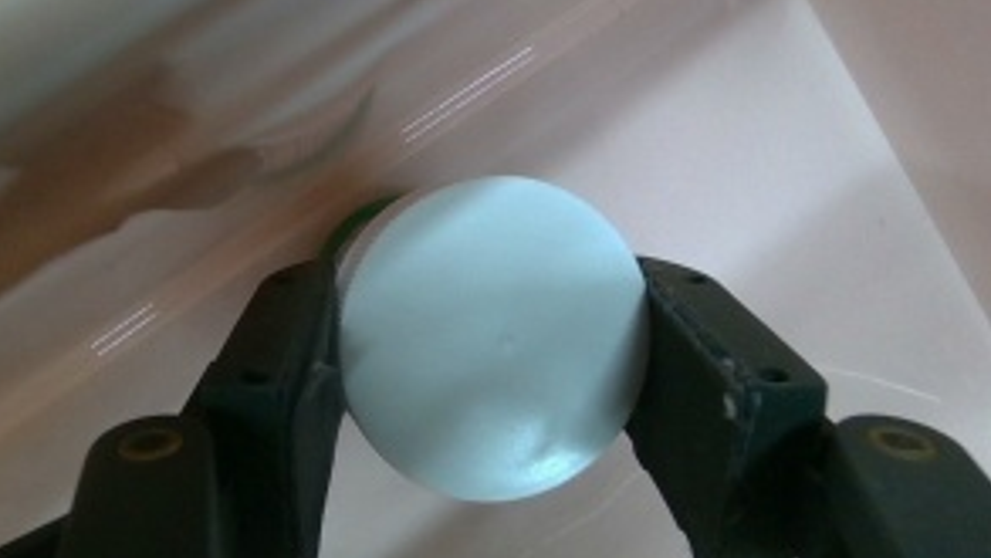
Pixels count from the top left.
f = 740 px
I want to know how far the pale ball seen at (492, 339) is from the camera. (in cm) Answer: about 8.6 cm
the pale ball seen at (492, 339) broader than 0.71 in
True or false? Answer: true
